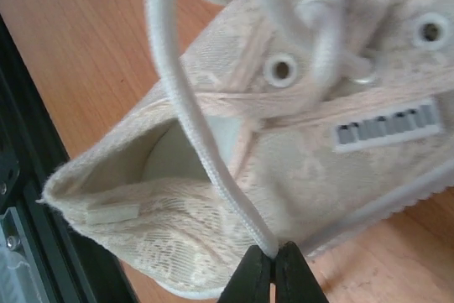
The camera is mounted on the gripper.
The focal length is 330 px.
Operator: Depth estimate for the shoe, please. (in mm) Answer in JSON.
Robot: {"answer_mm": 80}
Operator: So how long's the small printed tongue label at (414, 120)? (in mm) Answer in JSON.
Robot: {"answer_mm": 25}
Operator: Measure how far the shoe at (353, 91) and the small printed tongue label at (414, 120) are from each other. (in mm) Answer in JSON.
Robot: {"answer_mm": 16}
